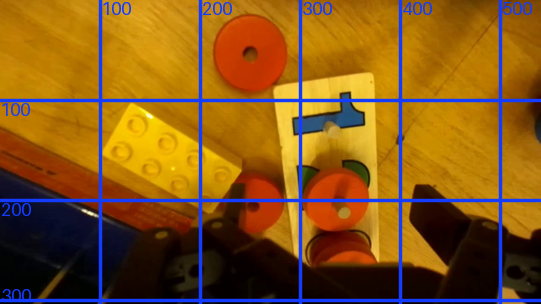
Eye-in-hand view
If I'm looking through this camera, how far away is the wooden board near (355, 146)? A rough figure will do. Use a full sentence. The camera's distance to the wooden board near (355, 146) comes out to 17 cm.
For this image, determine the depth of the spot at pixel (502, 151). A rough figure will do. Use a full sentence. By my estimate, the spot at pixel (502, 151) is 19 cm from the camera.
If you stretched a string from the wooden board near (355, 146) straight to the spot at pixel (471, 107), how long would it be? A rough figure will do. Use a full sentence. In the real scene, the wooden board near (355, 146) and the spot at pixel (471, 107) are separated by 8 cm, point to point.
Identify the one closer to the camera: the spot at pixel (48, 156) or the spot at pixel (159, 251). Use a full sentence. Between the spot at pixel (48, 156) and the spot at pixel (159, 251), the one that comes first in depth is the spot at pixel (159, 251).
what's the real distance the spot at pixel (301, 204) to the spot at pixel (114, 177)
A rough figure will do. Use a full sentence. The spot at pixel (301, 204) and the spot at pixel (114, 177) are 11 cm apart.
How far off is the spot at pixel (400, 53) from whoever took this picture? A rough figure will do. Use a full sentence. From the viewpoint of this photo, the spot at pixel (400, 53) is 17 cm away.
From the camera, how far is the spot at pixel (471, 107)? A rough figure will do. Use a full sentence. The picture puts the spot at pixel (471, 107) at a depth of 18 cm.
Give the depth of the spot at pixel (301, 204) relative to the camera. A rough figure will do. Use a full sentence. Measured from the camera, the spot at pixel (301, 204) is 17 cm away.
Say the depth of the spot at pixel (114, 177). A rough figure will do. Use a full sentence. The spot at pixel (114, 177) lies at roughly 17 cm from the camera.
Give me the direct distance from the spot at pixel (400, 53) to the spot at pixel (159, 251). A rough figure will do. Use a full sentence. distance from the spot at pixel (400, 53) to the spot at pixel (159, 251) is roughly 15 cm
